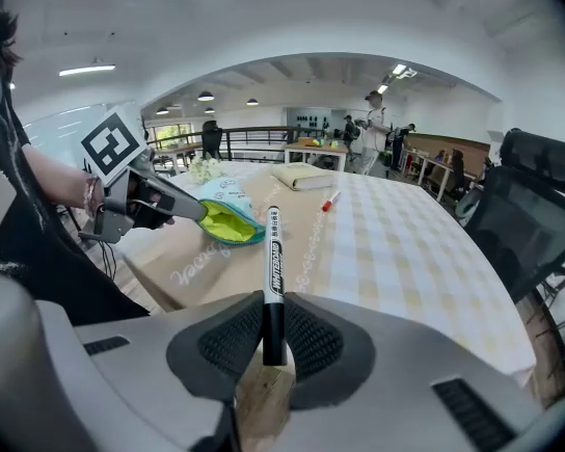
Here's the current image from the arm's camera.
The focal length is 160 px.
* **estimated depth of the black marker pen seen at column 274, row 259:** 5 inches
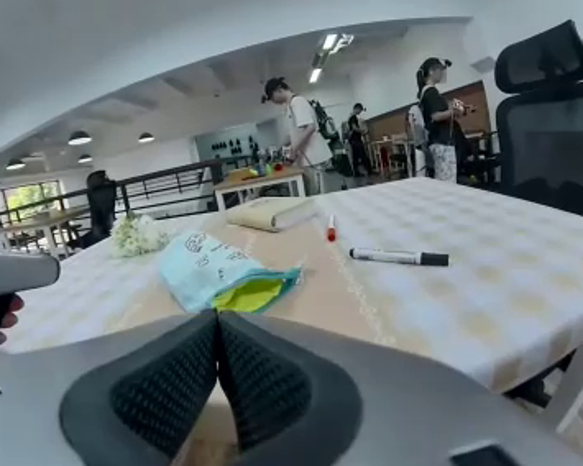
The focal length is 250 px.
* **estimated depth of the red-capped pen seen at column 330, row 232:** 21 inches
